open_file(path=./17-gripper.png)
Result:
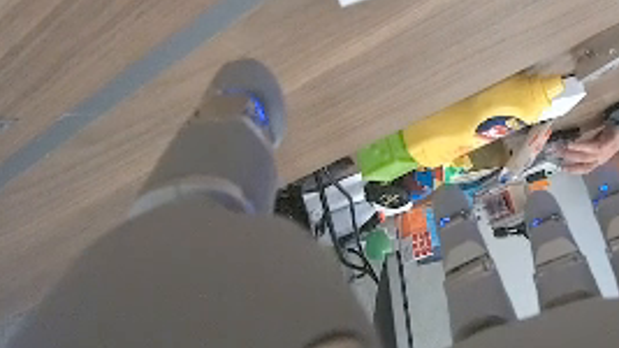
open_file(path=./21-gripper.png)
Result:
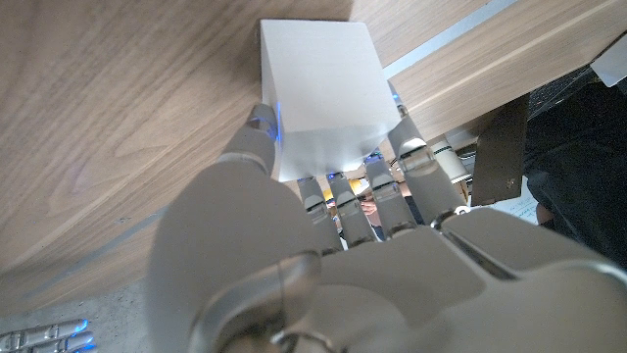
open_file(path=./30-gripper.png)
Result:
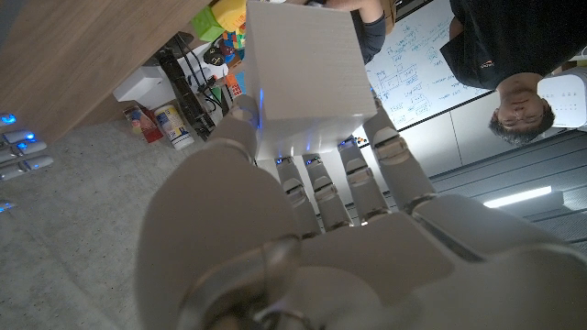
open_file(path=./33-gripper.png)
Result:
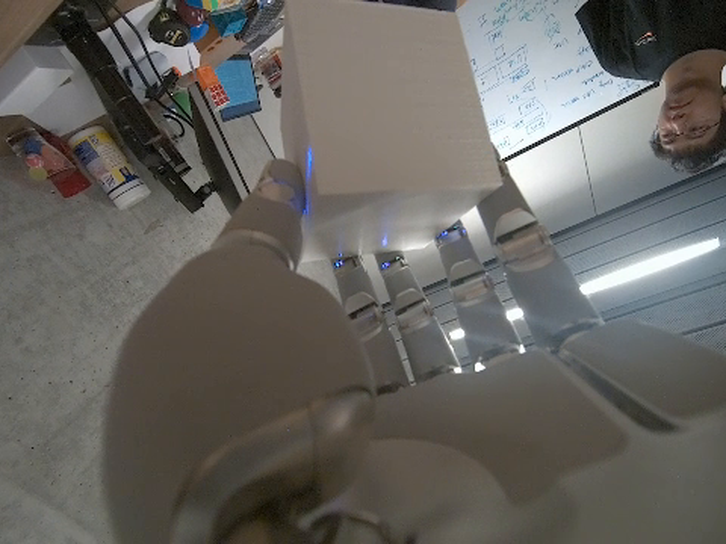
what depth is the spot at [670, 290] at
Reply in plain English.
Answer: The camera is 1.543 m from the spot at [670, 290].
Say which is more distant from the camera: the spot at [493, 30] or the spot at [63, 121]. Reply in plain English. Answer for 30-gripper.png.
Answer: The spot at [493, 30] is the farther one.
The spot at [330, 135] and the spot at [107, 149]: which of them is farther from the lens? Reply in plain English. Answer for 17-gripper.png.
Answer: It would be the spot at [330, 135].
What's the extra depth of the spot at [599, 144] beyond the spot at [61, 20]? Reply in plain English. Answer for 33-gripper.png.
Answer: About 1.559 m further away.
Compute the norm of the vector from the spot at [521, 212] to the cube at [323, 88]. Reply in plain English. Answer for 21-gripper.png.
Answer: That's roughly 2.050 m.
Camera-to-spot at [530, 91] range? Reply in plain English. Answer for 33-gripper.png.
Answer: That's 1.760 m.
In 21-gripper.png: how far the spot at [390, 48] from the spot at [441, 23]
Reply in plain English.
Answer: About 0.041 m.
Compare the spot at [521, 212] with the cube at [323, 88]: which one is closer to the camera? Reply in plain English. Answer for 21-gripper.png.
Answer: The cube at [323, 88], by the look of it.
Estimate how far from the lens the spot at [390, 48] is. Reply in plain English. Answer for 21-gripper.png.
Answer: It's 0.178 m away.
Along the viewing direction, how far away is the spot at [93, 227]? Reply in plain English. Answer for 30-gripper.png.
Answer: 0.728 m from the camera.
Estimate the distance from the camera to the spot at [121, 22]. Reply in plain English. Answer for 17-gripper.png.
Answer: Maybe 0.288 m.
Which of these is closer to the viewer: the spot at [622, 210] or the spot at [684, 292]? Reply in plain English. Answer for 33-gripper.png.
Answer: The spot at [684, 292], I think.
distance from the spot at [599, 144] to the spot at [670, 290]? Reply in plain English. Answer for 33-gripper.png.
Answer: The distance is about 0.946 m.
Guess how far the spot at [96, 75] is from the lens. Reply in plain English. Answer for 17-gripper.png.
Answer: About 0.330 m.
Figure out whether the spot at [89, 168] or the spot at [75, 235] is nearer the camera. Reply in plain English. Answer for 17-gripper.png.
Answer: That's the spot at [89, 168].
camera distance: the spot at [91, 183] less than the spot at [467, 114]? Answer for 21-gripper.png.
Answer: yes
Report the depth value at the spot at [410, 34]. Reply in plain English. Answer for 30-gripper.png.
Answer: The camera is 1.608 m from the spot at [410, 34].
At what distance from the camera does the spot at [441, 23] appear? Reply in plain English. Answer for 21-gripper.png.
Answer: The spot at [441, 23] sits about 0.171 m away.
